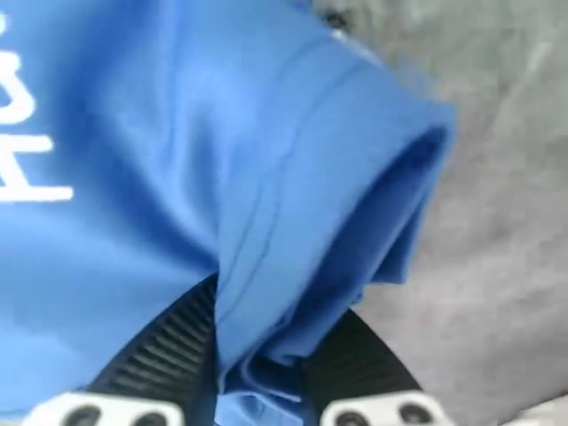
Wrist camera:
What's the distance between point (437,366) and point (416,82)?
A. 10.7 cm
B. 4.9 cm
A

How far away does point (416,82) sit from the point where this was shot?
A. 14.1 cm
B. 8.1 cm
B

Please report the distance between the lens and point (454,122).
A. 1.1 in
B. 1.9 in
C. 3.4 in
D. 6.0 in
C

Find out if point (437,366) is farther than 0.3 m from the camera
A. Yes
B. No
B

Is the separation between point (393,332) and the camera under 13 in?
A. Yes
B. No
A

